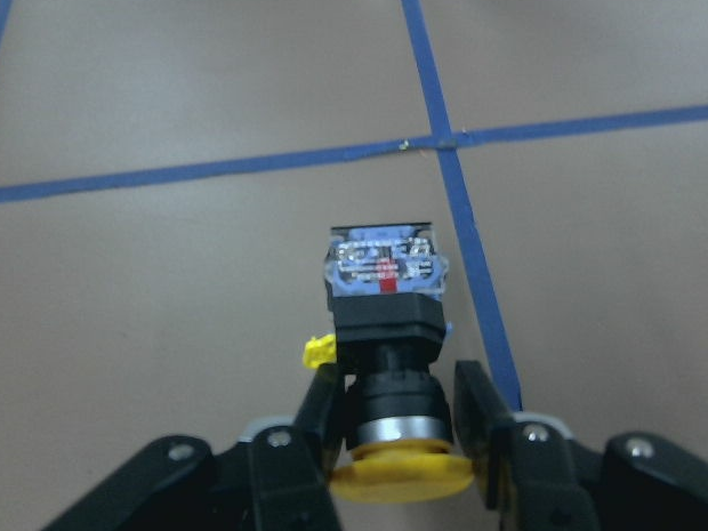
(1) Give the depth of the point at column 605, row 61 relative to the camera. Round it. Answer in a sentence.
Solution: The depth is 26 cm.
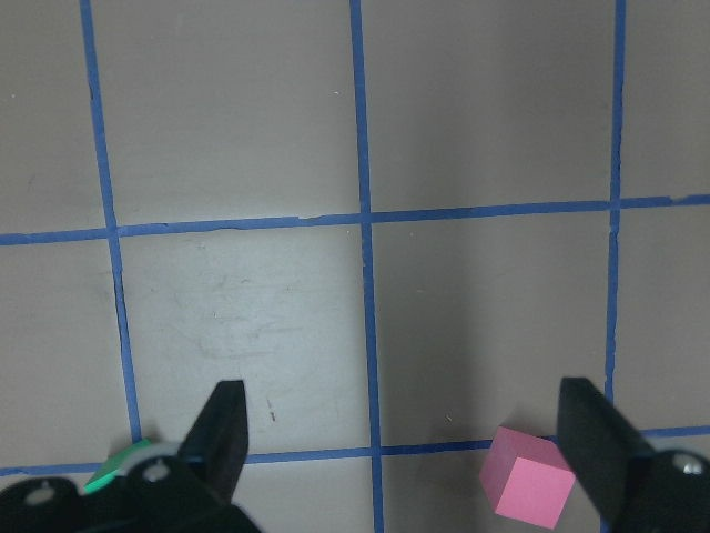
(2) Give the depth of the point at column 259, row 444 relative to the camera. Round it. Answer in a sentence.
Solution: The depth is 52 cm.
